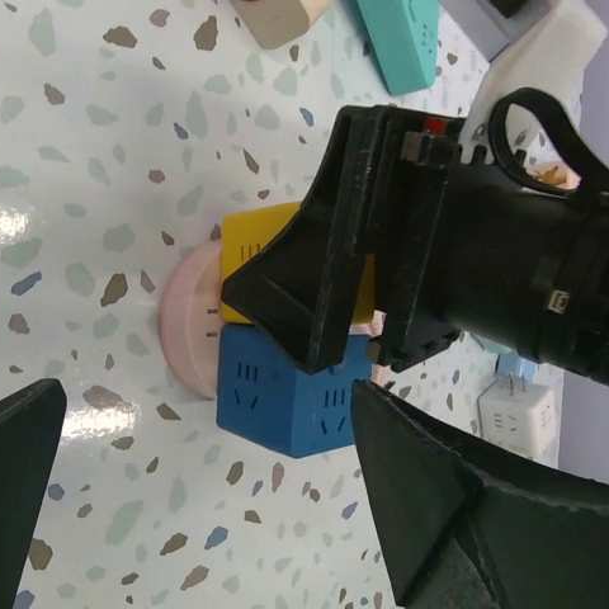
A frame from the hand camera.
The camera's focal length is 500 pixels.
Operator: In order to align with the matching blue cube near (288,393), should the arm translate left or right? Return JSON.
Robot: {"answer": "right"}
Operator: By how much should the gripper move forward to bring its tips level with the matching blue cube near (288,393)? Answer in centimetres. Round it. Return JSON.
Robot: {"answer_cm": 5}
